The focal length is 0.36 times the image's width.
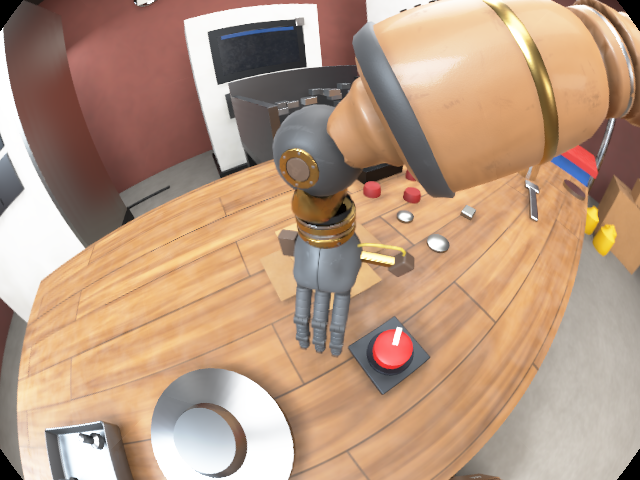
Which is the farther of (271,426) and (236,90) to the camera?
(236,90)

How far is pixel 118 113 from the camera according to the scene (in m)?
2.148

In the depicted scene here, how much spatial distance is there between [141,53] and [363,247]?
4.036 m

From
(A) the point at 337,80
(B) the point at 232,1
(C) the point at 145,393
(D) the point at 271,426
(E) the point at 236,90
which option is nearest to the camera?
(D) the point at 271,426

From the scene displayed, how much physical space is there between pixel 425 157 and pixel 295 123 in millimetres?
96

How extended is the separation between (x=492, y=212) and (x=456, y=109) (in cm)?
64.5

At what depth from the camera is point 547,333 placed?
27.1 cm

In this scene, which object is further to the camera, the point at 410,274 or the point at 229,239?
the point at 229,239

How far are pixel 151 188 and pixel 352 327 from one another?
358.4 cm

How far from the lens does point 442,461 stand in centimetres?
18.0

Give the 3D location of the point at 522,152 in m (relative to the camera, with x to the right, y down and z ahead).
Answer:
(0.093, -0.040, 0.071)

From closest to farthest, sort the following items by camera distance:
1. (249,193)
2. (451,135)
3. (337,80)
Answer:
(451,135)
(249,193)
(337,80)

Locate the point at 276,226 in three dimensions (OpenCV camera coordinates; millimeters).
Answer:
(-106, -33, 553)

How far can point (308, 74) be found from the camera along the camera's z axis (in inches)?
54.64

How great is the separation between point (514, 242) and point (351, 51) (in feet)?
15.419

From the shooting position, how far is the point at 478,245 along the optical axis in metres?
0.455

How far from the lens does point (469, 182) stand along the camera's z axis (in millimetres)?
99

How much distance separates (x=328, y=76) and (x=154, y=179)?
310.6cm

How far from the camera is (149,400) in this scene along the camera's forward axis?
256mm

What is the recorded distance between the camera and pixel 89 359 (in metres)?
0.287

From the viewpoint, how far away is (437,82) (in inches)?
2.64

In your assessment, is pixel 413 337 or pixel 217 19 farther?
pixel 217 19

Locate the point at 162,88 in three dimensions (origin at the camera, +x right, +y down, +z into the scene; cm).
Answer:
(-236.8, -227.8, 235.1)
